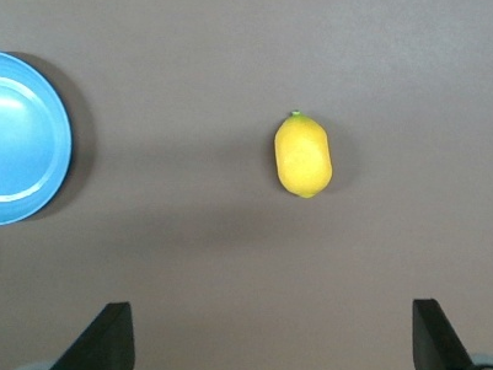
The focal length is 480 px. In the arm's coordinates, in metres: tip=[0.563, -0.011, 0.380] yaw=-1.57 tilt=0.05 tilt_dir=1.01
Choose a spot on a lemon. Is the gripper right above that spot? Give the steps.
Lemon: pixel (304, 162)
Spot straight below the gripper: (304, 164)
Gap right in the picture ≈ 0.000 m
Gap up in the picture ≈ 0.003 m
Picture right, in the arm's axes = (cos(yaw), sin(yaw)) = (cos(-1.57), sin(-1.57)) = (0.001, -1.000)
Picture up, in the arm's axes = (-sin(yaw), cos(yaw)) = (1.000, 0.001)
Move = gap right × picture right + gap up × picture up = 0.000 × (0.001, -1.000) + 0.003 × (1.000, 0.001) = (0.003, 0.000) m
Target = tip + move = (0.563, -0.011) + (0.003, 0.000) = (0.566, -0.011) m
Length of the move = √(0.003² + 0.000²) = 0.003 m
Lined up (within 0.02 m)? 0.003 < 0.02, so yes
